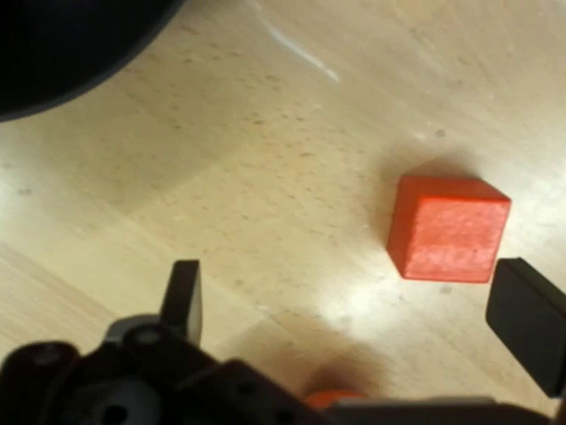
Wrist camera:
[request] What would you say the width of the red-orange block at (x=451, y=210) is, in millimetres? Use a full sentence.
[reply] Measured across, the red-orange block at (x=451, y=210) comes to 43 mm.
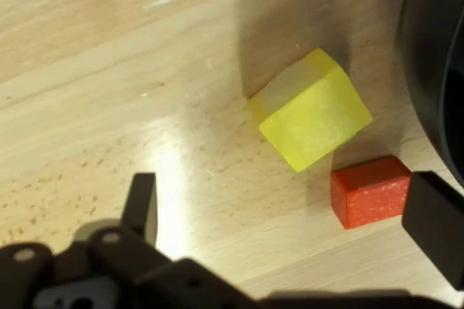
[request] What would you say the width of the yellow block at (x=309, y=111) is, in millimetres? Use a full sentence.
[reply] Measured across, the yellow block at (x=309, y=111) comes to 38 mm.
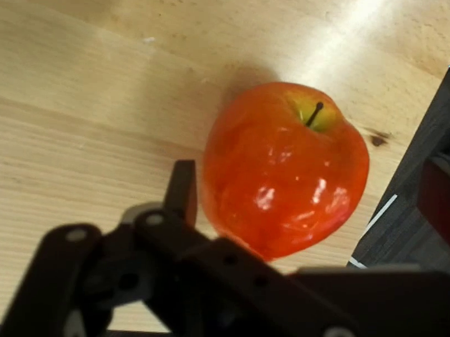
[request] What would you say the width of the round red-orange apple is, in millimetres? Use a full sentence.
[reply] Measured across, the round red-orange apple comes to 75 mm.
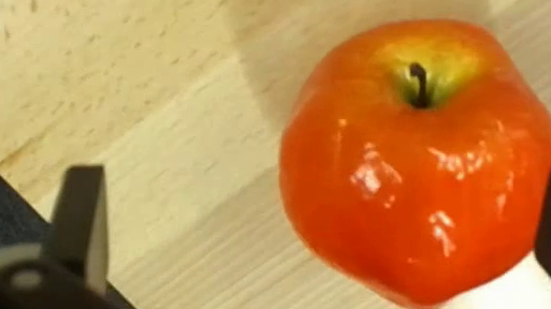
[request] What would you say the width of the apple is, in millimetres? Use a full sentence.
[reply] Measured across, the apple comes to 72 mm.
